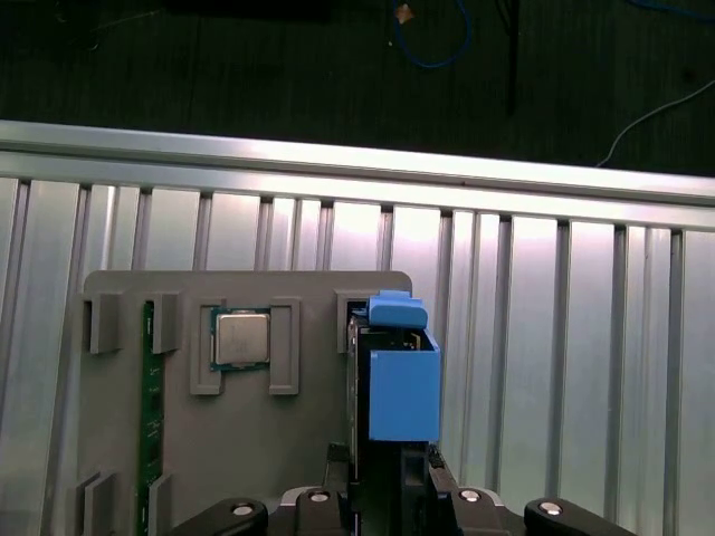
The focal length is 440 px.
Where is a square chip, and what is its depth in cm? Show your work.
Location: (240, 338)
Opposite edges: (241, 365), (242, 312)
Span in pixels = sqrt((242 - 241)**2 + (365 - 312)**2) = 53 px
Actual span ~ 3.2 cm
Distance = focal length * actual span / span in pixels = 440 * 3.2 / 53 = 26.6 cm
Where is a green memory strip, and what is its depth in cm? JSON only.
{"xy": [146, 424], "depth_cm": 25.1}
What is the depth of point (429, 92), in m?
1.13
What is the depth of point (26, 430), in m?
0.27
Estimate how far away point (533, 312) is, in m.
0.29
